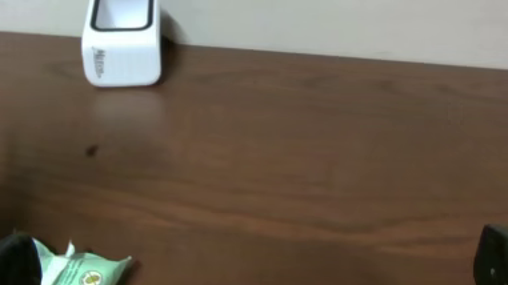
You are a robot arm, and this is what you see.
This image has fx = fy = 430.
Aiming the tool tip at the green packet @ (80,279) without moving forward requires 9.9 centimeters to the left and 12.2 centimeters down.
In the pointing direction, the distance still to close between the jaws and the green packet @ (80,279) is 11.4 centimeters.
